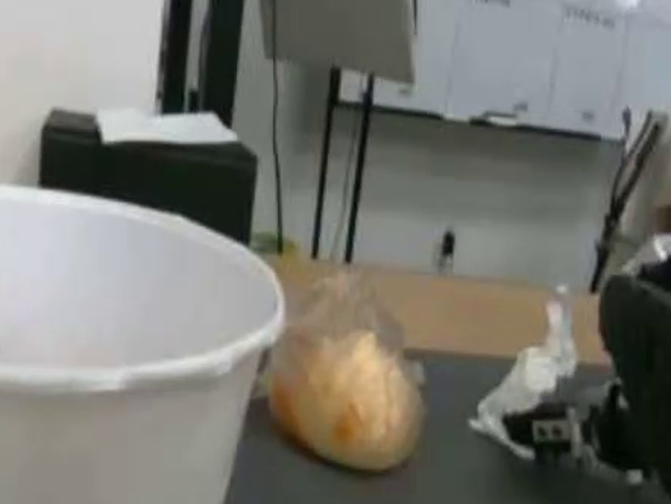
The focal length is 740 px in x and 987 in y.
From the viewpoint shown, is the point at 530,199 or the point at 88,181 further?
the point at 530,199

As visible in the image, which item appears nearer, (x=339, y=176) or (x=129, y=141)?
(x=129, y=141)

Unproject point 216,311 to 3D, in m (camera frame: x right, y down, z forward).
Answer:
(-0.062, 0.023, 0.380)

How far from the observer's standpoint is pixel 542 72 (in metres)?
3.121

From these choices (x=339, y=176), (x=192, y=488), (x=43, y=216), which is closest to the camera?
(x=192, y=488)

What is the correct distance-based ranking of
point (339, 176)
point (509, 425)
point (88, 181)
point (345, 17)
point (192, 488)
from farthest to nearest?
point (339, 176) > point (345, 17) > point (88, 181) > point (509, 425) > point (192, 488)

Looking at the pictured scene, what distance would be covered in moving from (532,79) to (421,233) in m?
0.649

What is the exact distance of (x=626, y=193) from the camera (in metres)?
2.369

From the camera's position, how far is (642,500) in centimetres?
47.4

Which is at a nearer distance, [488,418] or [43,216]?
[43,216]

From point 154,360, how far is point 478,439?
22.5 centimetres

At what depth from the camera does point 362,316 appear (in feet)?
1.501

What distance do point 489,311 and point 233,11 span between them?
41.3 cm

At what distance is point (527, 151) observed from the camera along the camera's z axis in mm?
3364

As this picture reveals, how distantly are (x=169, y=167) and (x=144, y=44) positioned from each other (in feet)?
0.519

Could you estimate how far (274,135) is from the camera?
2.913 meters

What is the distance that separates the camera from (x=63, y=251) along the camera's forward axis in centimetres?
41.6

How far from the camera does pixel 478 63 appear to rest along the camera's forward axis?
3031 millimetres

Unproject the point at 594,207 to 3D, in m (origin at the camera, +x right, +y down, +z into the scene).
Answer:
(1.160, -0.152, 3.511)

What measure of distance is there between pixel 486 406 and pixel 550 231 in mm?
3095

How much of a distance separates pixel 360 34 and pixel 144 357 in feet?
5.228

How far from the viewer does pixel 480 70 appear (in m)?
3.035

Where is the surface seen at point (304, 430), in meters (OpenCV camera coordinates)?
(-0.018, 0.077, 0.427)
